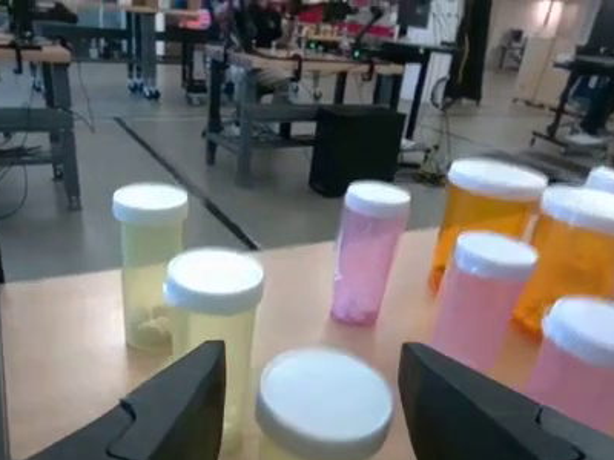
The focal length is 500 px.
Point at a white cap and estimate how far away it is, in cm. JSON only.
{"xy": [326, 397], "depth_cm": 10.0}
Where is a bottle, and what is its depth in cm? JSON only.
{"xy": [376, 201], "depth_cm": 21.0}
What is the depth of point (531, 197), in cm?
23.3
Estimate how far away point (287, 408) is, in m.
0.10
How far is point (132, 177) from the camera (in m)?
3.26
